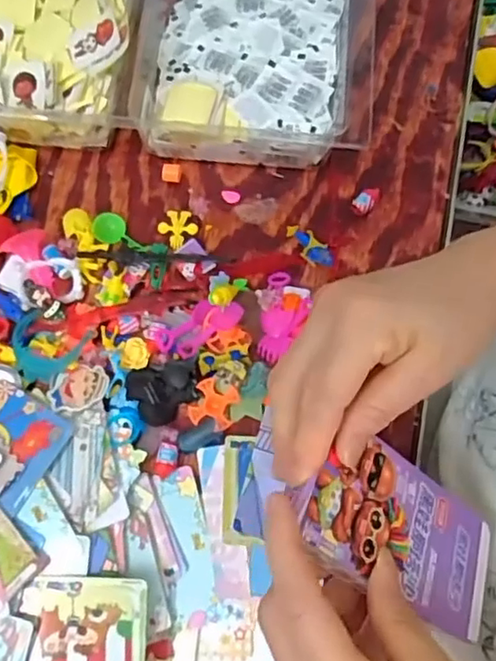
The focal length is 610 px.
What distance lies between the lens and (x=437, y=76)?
0.457 metres

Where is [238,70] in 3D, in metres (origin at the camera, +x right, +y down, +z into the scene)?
(-0.007, -0.189, 0.436)

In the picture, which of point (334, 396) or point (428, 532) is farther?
point (428, 532)

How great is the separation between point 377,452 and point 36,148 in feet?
1.018

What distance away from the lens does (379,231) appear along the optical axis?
1.385ft

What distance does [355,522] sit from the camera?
0.971ft

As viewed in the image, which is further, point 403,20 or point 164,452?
point 403,20

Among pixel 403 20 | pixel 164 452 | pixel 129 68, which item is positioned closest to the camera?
pixel 164 452

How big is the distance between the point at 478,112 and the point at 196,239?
42.6cm

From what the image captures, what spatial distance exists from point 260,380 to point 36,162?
0.727 feet

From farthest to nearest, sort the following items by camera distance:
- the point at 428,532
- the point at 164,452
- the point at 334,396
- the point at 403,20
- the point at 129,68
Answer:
the point at 403,20 > the point at 129,68 > the point at 164,452 > the point at 428,532 > the point at 334,396

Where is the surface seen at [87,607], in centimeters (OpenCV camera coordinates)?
(-8.6, 14.8, 33.4)

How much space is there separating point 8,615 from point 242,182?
302 millimetres

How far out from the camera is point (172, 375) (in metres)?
0.373

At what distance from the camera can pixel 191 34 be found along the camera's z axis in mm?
453

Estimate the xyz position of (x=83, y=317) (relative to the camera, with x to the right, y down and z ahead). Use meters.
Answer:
(-0.106, -0.009, 0.390)

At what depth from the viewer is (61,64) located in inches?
16.19

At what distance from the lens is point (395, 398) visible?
0.289 m

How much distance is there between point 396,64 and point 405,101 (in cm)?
3.5

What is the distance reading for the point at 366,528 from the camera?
29.8 cm

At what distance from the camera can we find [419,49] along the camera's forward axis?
1.516ft

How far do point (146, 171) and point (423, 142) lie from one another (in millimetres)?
202

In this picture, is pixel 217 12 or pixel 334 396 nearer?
pixel 334 396
